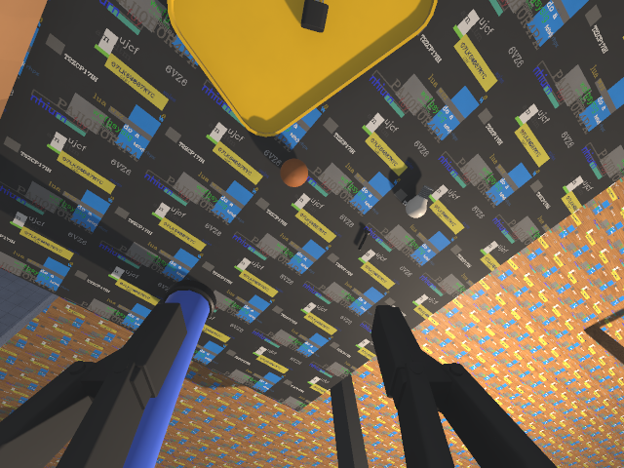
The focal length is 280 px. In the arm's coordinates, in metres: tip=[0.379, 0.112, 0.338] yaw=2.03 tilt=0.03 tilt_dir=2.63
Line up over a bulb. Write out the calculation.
Bulb: at (418, 203)
Spot straight below the gripper: (291, 171)
Offset right in the image ≈ 0.193 m
Offset up in the image ≈ -0.047 m
Image right, in the arm's axes = (cos(yaw), sin(yaw)) = (cos(2.03), sin(2.03)) = (-0.443, 0.896)
Image up, in the arm's axes = (-sin(yaw), cos(yaw)) = (-0.896, -0.443)
Move = offset right × image right + offset up × image up = 0.193 × (-0.443, 0.896) + (-0.047) × (-0.896, -0.443) = (-0.043, 0.194) m
Target = tip + move = (0.379, 0.112) + (-0.043, 0.194) = (0.336, 0.306) m
Distance to move = √((-0.043)² + 0.194²) = 0.199 m
Lined up before the move (within 0.02 m)? 0.199 ≥ 0.02, so no
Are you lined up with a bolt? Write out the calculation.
Bolt: at (363, 241)
Spot straight below the gripper: (291, 171)
Offset right in the image ≈ 0.122 m
Offset up in the image ≈ -0.124 m
Image right, in the arm's axes = (cos(yaw), sin(yaw)) = (cos(2.03), sin(2.03)) = (-0.443, 0.896)
Image up, in the arm's axes = (-sin(yaw), cos(yaw)) = (-0.896, -0.443)
Move = offset right × image right + offset up × image up = 0.122 × (-0.443, 0.896) + (-0.124) × (-0.896, -0.443) = (0.057, 0.164) m
Target = tip + move = (0.379, 0.112) + (0.057, 0.164) = (0.436, 0.276) m
Distance to move = √(0.057² + 0.164²) = 0.174 m
Lined up (within 0.02 m)? 0.174 ≥ 0.02, so no
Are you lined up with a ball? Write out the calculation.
Ball: at (293, 173)
Spot straight below the gripper: (291, 171)
Offset right in the image ≈ 0.004 m
Offset up in the image ≈ -0.002 m
Image right, in the arm's axes = (cos(yaw), sin(yaw)) = (cos(2.03), sin(2.03)) = (-0.443, 0.896)
Image up, in the arm's axes = (-sin(yaw), cos(yaw)) = (-0.896, -0.443)
Move = offset right × image right + offset up × image up = 0.004 × (-0.443, 0.896) + (-0.002) × (-0.896, -0.443) = (0.000, 0.004) m
Target = tip + move = (0.379, 0.112) + (0.000, 0.004) = (0.379, 0.116) m
Distance to move = √(0.000² + 0.004²) = 0.004 m
Lined up (within 0.02 m)? 0.004 < 0.02, so yes
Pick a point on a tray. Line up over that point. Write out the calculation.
Tray: at (287, 55)
Spot straight below the gripper: (291, 171)
Offset right in the image ≈ -0.006 m
Offset up in the image ≈ 0.137 m
Image right, in the arm's axes = (cos(yaw), sin(yaw)) = (cos(2.03), sin(2.03)) = (-0.443, 0.896)
Image up, in the arm's axes = (-sin(yaw), cos(yaw)) = (-0.896, -0.443)
Move = offset right × image right + offset up × image up = -0.006 × (-0.443, 0.896) + 0.137 × (-0.896, -0.443) = (-0.120, -0.066) m
Target = tip + move = (0.379, 0.112) + (-0.120, -0.066) = (0.259, 0.046) m
Distance to move = √((-0.120)² + (-0.066)²) = 0.137 m
Lined up before the move (within 0.02 m)? 0.137 ≥ 0.02, so no
